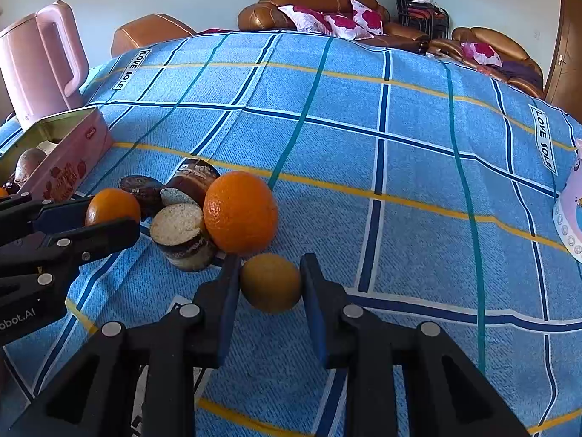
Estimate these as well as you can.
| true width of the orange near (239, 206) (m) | 0.039 |
